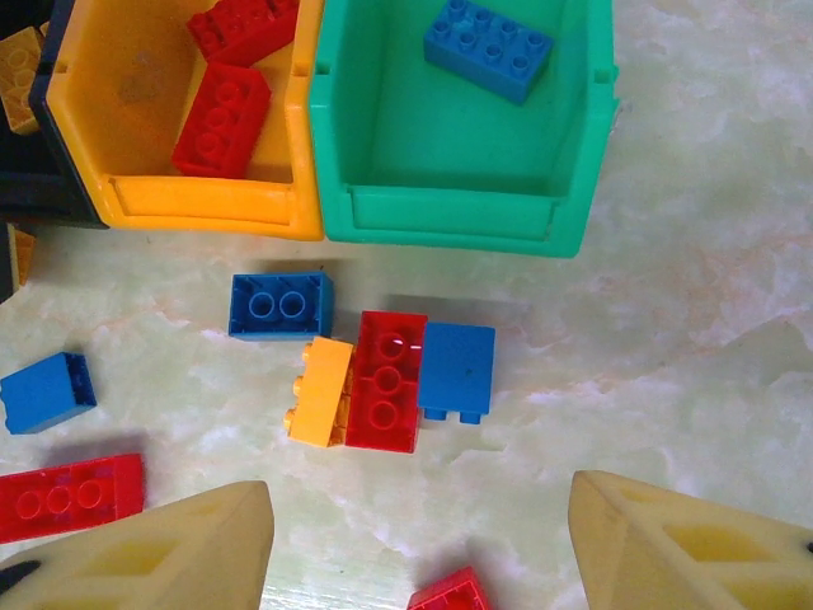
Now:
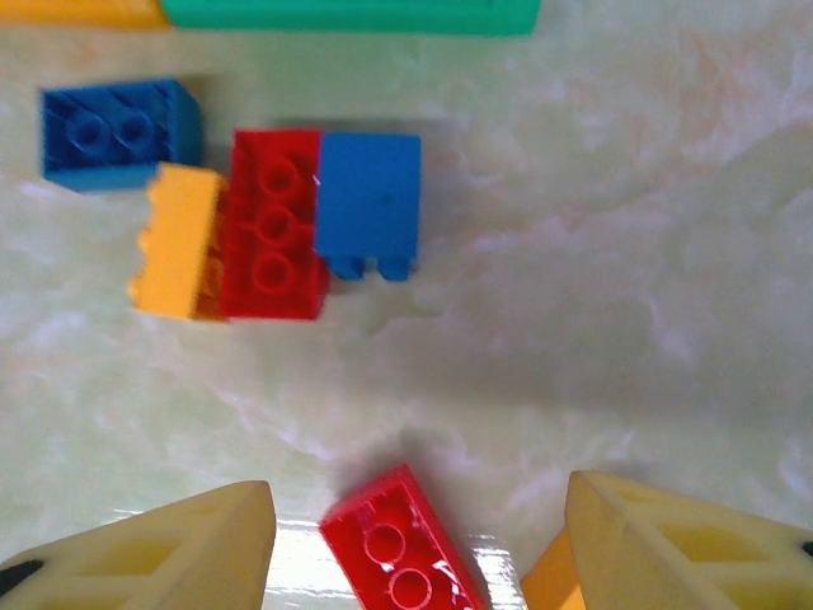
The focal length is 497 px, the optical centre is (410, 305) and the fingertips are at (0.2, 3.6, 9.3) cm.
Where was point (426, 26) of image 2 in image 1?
[500, 249]
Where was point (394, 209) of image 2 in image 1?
[475, 378]
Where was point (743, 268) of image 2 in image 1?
[739, 430]
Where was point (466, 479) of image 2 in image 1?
[517, 582]
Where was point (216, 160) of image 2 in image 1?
[341, 321]
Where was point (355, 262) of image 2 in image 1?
[444, 412]
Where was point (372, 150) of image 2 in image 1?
[461, 336]
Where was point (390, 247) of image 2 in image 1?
[471, 406]
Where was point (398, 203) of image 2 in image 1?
[477, 374]
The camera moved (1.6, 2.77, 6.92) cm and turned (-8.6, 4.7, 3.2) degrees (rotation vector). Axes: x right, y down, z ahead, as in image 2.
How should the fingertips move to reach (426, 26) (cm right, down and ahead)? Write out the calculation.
Same point in image 1: (500, 249)
Lens distortion: small
Corrected for the turn = (500, 249) rotated by (8.6, -4.7, -3.2) degrees = (455, 169)
Parallax in y = 169 - 26 = 143 px
Pixels from centre = 169 - 305 = -136 px
Depth = (focal length · move down - pixels from centre · move ahead) / parallax = (497 · 2.77 - (-136) · 6.92) / 143 = (1376.69 - (-941.12)) / 143 = 2317.81 / 143 = 16.2 cm
Right of the camera = (x - centre x) · depth / focal length = (426 - 410) · 16.2 / 497 = 0.5 cm
Down from the camera = (y - centre y) · depth / focal length = (26 - 305) · 16.2 / 497 = -9.1 cm
Offset = (right, down, depth) - fingertips = (0.5, -9.1, 16.2) - (0.2, 3.6, 9.3) = (0.3, -12.7, 6.9) cm
Is that point where the fingertips would close? no
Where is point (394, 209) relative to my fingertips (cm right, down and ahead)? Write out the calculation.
Same point in image 1: (475, 378)
Lens distortion: small
Corrected for the turn = (475, 378) rotated by (8.6, -4.7, -3.2) degrees = (435, 300)
Parallax in y = 300 - 209 = 91 px
Pixels from centre = 300 - 305 = -5 px
Depth = (focal length · move down - pixels from centre · move ahead) / parallax = (497 · 2.77 - (-5) · 6.92) / 91 = (1376.69 - (-34.6)) / 91 = 1411.29 / 91 = 15.5 cm
Right of the camera = (x - centre x) · depth / focal length = (394 - 410) · 15.5 / 497 = -0.5 cm
Down from the camera = (y - centre y) · depth / focal length = (209 - 305) · 15.5 / 497 = -3.0 cm
Offset = (right, down, depth) - fingertips = (-0.5, -3.0, 15.5) - (0.2, 3.6, 9.3) = (-0.7, -6.6, 6.2) cm
Is that point where the fingertips would close? no
